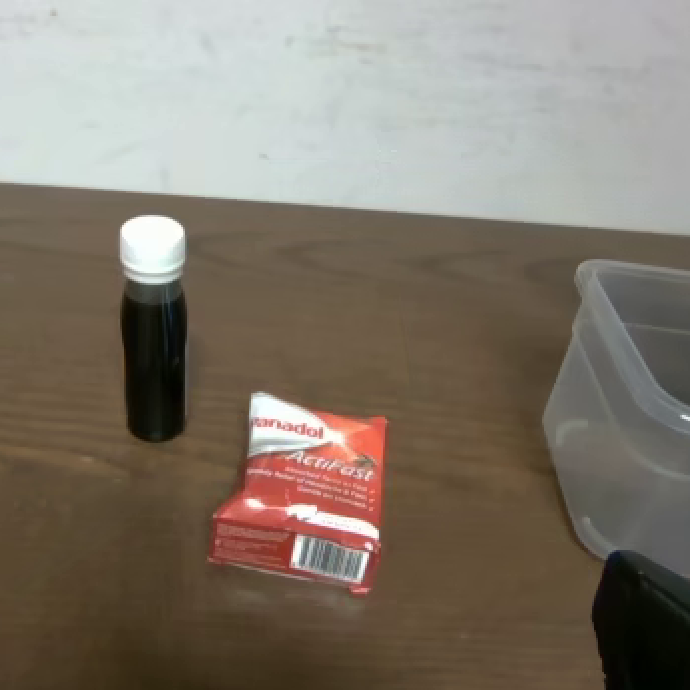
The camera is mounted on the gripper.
- Please estimate how far the white cap lies ahead of the gripper tips along its pointing axis.
- 20.8 cm.
- After going 30 cm forward, am I still short of the red packet? Yes or no?
- No.
- Is the arm lined up on the white cap, give or take 2.8 cm? Yes or no?
- No.
